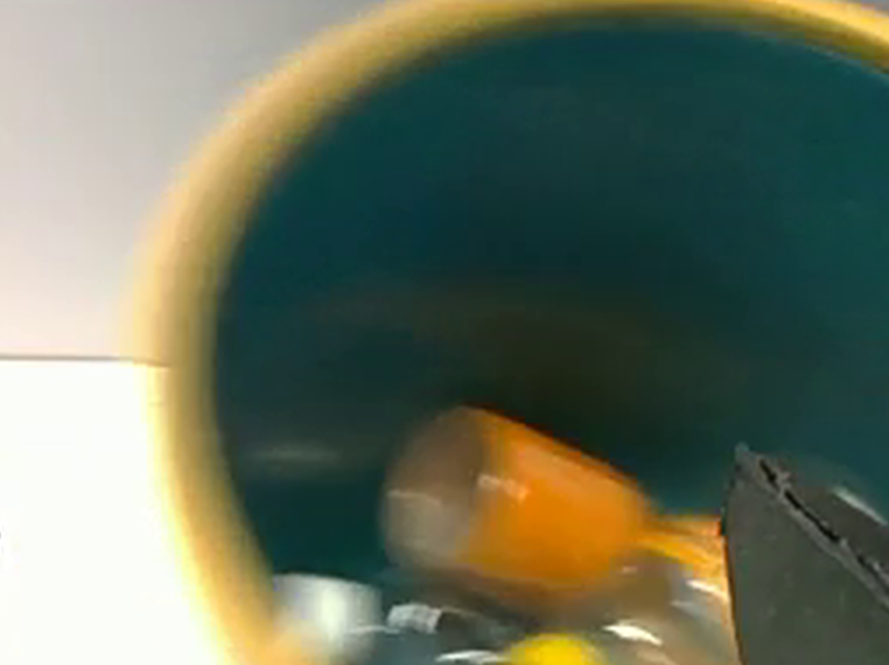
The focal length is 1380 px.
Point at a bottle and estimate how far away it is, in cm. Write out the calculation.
Location: (495, 505)
Endpoints: (393, 462), (618, 569)
Apparent size = sqrt((618 - 393)^2 + (569 - 462)^2) = 249 px
Actual size: about 8.4 cm
Depth = focal length * actual size / apparent size = 1380 * 8.4 / 249 = 46.6 cm
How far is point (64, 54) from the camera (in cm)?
49.0
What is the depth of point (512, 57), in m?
0.375
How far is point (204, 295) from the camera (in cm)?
30.6
